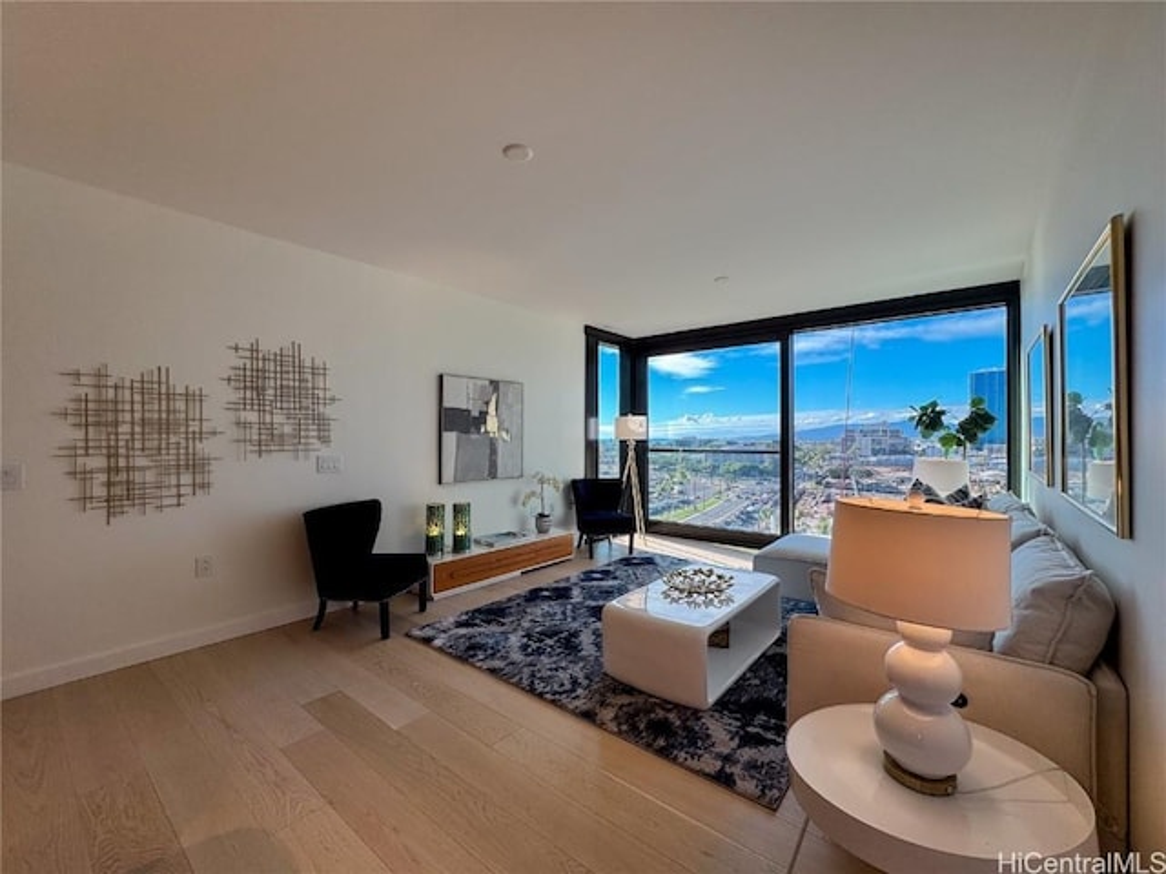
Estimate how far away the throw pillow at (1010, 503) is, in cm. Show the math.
Opposite edges: (985, 505), (1032, 509)
Actual size ≈ 30.7 cm
Size in pixels = √((1032 − 985)² + (509 − 505)²) = 47 px
Focal length ≈ 490 px
Distance = focal length × actual size / size in pixels = 490 × 30.7 / 47 = 320.1 cm
